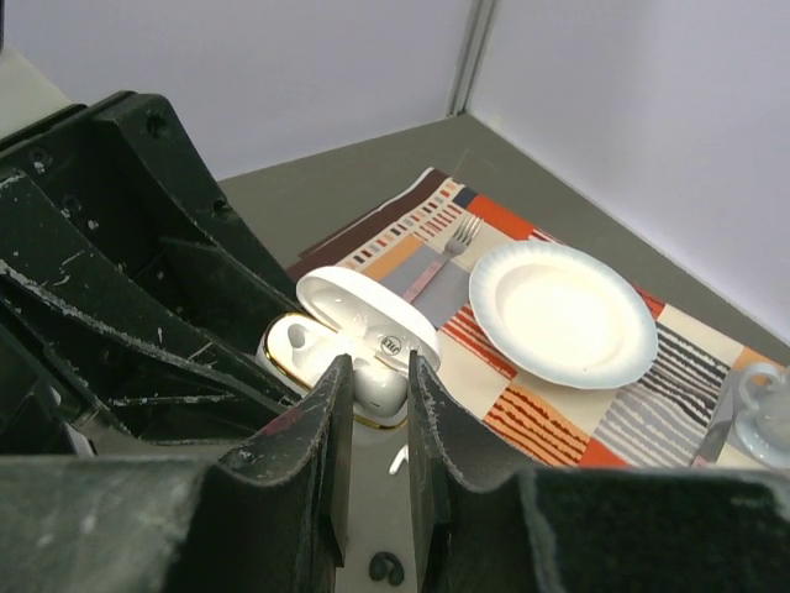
The forward distance from the fingertips along the gripper's pointing direction to the lid is 20 mm.
From where the picture was taken, the white charging case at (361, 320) is about 157 mm away.
The lateral move that lines the hand up with the white charging case is 7 mm to the left.
Horizontally, the lid is offset from the gripper to the left.
